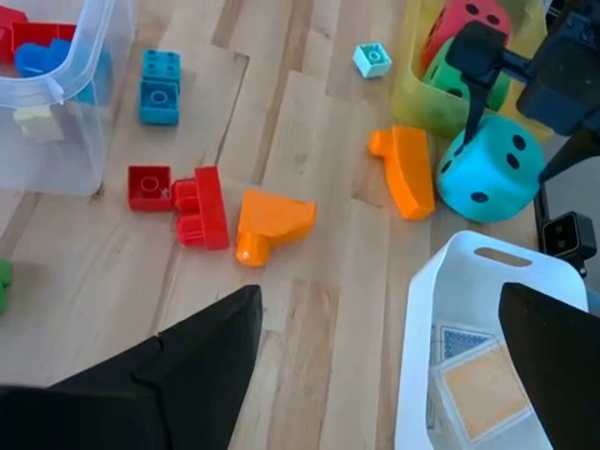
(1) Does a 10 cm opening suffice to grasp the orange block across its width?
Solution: yes
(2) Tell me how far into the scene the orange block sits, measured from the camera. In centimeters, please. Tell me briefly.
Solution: I'd say 33 cm.
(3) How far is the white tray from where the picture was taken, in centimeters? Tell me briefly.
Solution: 36 cm from the camera.
